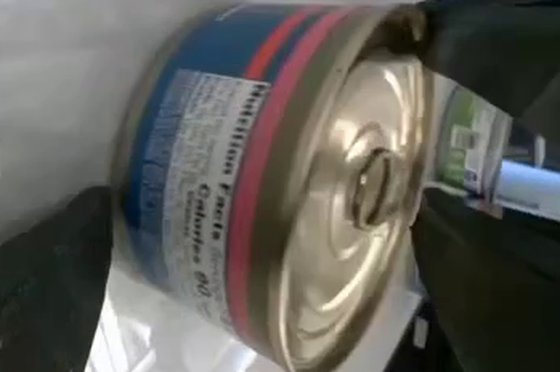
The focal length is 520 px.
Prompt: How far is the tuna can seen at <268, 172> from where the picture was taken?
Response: 90 millimeters.

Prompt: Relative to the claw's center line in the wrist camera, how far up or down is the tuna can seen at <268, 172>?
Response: 18 millimeters up.

